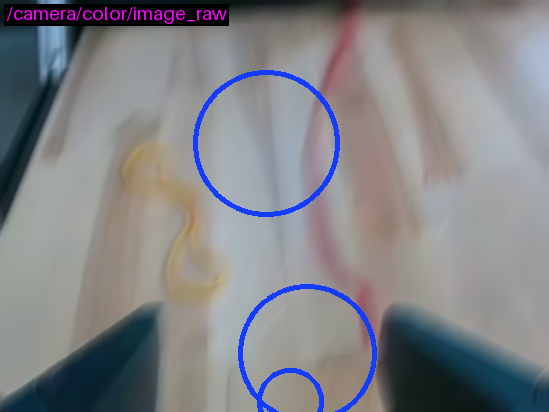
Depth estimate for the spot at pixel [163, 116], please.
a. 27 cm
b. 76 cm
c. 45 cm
c
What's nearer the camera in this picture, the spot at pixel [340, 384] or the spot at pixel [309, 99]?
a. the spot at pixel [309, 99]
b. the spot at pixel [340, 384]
b
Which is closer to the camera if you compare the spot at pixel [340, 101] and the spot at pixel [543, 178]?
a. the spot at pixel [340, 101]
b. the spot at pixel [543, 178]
b
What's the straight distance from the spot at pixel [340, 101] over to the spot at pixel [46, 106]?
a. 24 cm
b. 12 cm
a
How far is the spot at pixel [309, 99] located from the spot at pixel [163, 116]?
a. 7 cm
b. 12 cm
b
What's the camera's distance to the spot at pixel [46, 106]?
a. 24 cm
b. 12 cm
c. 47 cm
c
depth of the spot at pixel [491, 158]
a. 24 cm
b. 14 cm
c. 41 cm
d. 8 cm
c
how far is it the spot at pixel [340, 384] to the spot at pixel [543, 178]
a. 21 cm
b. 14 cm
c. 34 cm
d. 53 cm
a
